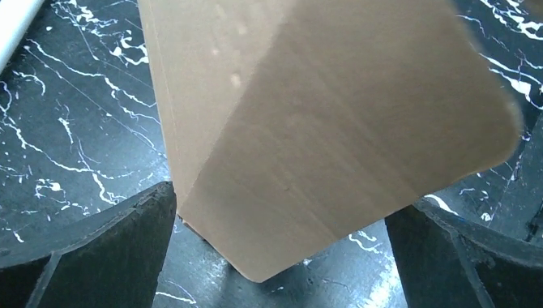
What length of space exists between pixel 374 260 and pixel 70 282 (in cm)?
21.4

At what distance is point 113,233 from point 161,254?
4.2 cm

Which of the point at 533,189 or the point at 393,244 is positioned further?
the point at 533,189

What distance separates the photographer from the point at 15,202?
0.875 feet

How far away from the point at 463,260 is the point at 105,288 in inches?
3.61

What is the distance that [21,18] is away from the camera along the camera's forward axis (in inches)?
12.33

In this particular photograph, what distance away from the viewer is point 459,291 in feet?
0.28

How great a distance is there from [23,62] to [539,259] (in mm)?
387

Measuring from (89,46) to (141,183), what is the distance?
0.15 meters

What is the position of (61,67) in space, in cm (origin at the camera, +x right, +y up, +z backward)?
(-18.7, 7.7, -31.6)

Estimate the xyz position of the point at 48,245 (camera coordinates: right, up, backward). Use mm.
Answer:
(-52, -21, -83)

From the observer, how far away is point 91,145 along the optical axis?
28.6 centimetres

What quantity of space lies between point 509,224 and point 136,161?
11.60 inches

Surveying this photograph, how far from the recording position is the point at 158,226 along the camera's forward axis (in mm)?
131

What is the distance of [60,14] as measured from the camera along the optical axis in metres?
0.34

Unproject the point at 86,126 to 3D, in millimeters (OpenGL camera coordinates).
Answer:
(-152, 23, -292)

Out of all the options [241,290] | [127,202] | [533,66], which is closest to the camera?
[127,202]

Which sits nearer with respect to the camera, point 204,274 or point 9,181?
point 204,274

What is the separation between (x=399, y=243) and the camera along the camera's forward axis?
0.424ft

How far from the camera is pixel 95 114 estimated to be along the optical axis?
29.7 centimetres

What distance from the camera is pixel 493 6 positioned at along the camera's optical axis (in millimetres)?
348

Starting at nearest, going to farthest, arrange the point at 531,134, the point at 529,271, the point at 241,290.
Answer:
the point at 529,271
the point at 241,290
the point at 531,134

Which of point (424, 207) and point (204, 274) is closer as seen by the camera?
point (424, 207)
